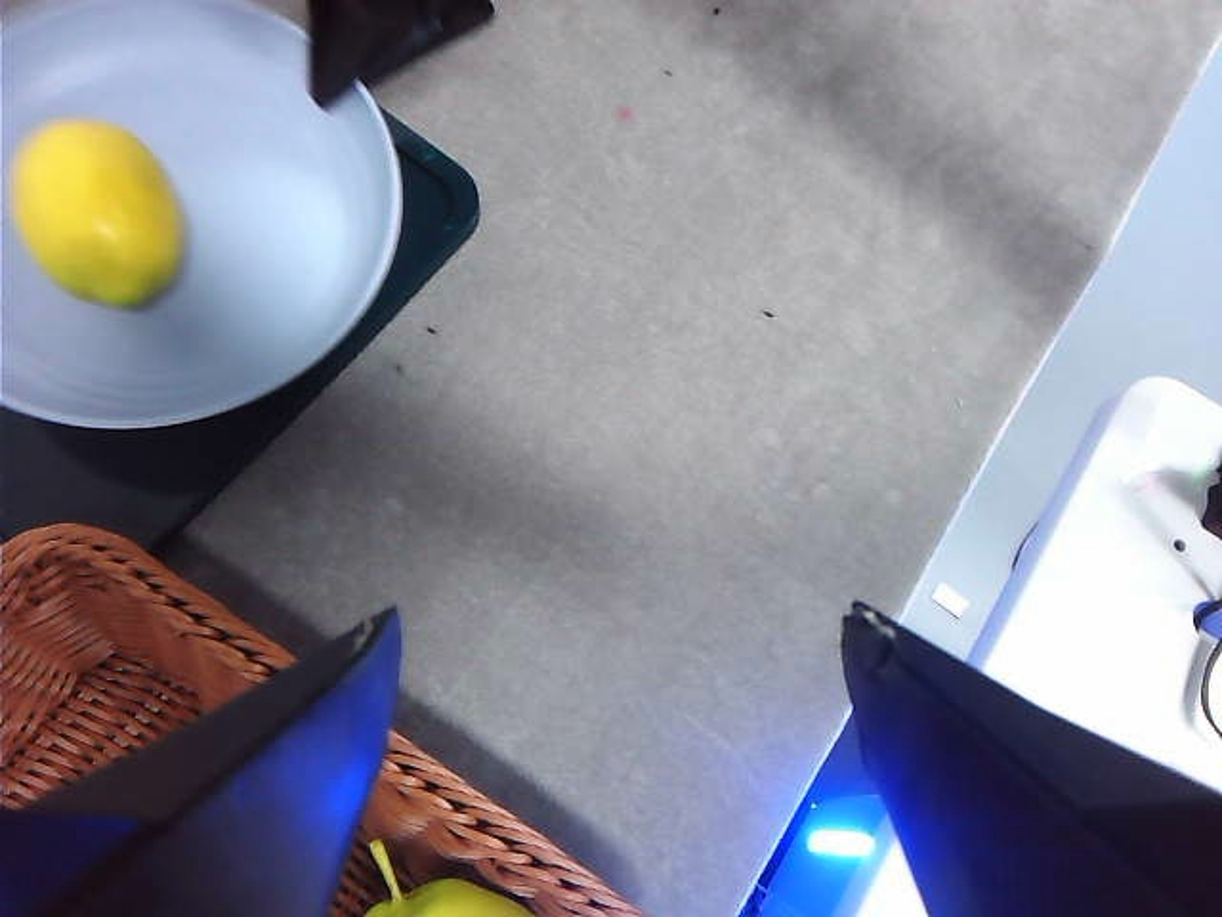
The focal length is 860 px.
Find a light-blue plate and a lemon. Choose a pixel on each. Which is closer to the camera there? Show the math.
Light-blue plate: at (289, 230), depth ≈ 41.4 cm
Lemon: at (96, 213), depth ≈ 34.1 cm
Depths: 34.1 < 41.4
Closer to the camera: lemon
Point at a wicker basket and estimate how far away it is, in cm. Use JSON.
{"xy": [115, 652], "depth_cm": 34.6}
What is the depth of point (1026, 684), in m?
0.385
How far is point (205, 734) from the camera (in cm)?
7.7
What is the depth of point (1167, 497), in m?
0.421
